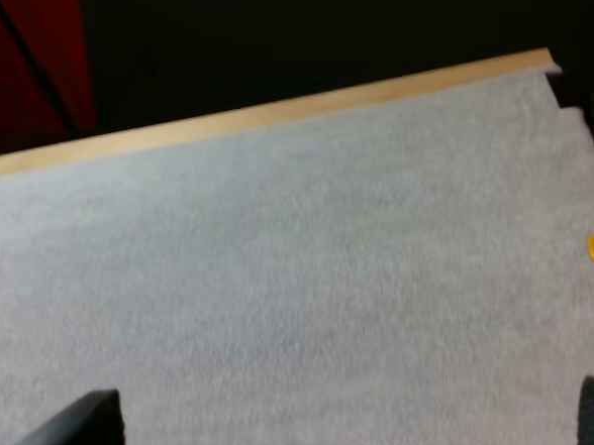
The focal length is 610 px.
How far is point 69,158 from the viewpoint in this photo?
2.381 feet

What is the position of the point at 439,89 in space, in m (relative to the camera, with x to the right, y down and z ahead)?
(0.152, -0.142, 0.653)

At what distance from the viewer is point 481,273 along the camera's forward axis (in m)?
0.51

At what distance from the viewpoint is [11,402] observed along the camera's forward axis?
0.53m

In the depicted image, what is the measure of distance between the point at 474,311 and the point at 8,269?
466mm

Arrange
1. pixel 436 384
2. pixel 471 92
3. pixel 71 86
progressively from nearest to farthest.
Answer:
pixel 436 384 → pixel 471 92 → pixel 71 86

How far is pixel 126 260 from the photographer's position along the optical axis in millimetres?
606

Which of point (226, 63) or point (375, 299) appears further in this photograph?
point (226, 63)

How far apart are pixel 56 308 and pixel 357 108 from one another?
14.36 inches

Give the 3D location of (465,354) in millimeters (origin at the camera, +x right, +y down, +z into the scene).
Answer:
(127, 100, 463)

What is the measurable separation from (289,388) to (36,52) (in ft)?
3.55

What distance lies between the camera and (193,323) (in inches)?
21.34

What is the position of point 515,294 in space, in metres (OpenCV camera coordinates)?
(0.174, 0.057, 0.487)

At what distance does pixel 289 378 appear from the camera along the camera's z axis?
1.648 feet

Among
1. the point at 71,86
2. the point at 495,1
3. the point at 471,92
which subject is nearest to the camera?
the point at 471,92

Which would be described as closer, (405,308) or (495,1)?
(405,308)

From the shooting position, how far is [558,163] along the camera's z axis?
22.49 inches

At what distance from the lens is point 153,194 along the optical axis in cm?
65.8

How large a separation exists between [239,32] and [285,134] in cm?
54.2

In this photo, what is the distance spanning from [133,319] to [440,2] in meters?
0.76

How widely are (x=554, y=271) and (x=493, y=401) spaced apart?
0.12 meters

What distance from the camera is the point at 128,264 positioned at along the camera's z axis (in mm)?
601
